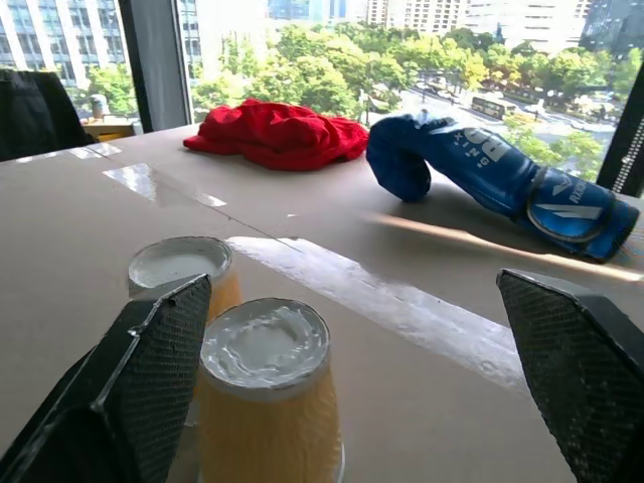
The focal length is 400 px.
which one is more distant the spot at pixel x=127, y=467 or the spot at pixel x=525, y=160 spot at pixel x=525, y=160
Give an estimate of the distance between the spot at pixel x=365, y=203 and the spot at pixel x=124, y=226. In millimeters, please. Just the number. 261
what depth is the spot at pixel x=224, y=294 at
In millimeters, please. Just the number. 192
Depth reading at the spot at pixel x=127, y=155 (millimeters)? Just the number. 601
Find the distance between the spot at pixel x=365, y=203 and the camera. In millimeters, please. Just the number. 452
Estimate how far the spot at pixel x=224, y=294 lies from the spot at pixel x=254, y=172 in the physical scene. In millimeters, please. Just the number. 365
